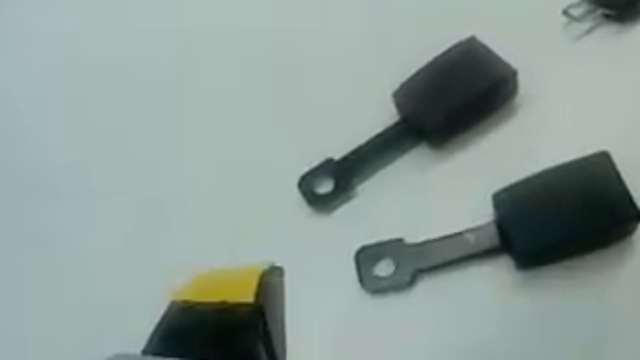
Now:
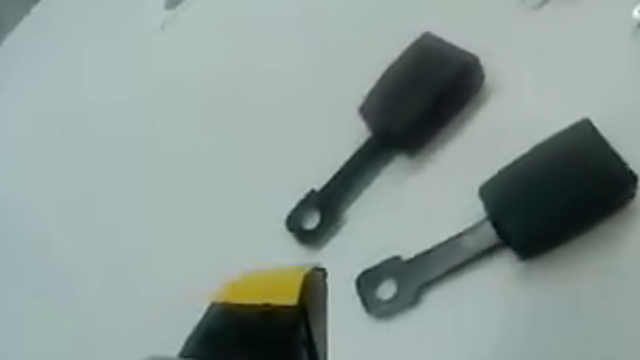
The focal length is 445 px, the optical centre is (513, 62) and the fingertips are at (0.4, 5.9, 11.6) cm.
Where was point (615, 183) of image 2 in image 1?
[621, 216]
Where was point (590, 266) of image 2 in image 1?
[583, 287]
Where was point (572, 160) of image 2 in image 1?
[585, 186]
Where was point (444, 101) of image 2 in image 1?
[476, 104]
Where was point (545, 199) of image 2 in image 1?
[553, 216]
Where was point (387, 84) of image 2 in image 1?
[426, 76]
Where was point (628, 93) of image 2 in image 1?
out of view
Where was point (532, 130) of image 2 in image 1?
[553, 150]
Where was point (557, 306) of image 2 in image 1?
[544, 318]
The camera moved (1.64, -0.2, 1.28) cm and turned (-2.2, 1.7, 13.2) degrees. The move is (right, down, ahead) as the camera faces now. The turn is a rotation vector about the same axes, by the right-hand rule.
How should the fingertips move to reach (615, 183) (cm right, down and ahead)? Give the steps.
In image 1: (621, 216)
Lens distortion: too large to triangulate
Depth: about 21.9 cm
Right of the camera: about 5.3 cm
Down from the camera: about 6.2 cm
Offset = (right, down, depth) - fingertips = (5.3, 6.2, 21.9) - (0.4, 5.9, 11.6) = (4.9, 0.3, 10.3) cm
Between the fingers? no
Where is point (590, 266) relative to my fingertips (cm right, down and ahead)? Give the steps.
In image 1: (583, 287)
Lens distortion: too large to triangulate
Depth: about 21.0 cm
Right of the camera: about 4.0 cm
Down from the camera: about 10.5 cm
Offset = (right, down, depth) - fingertips = (4.0, 10.5, 21.0) - (0.4, 5.9, 11.6) = (3.6, 4.6, 9.4) cm
Between the fingers? no
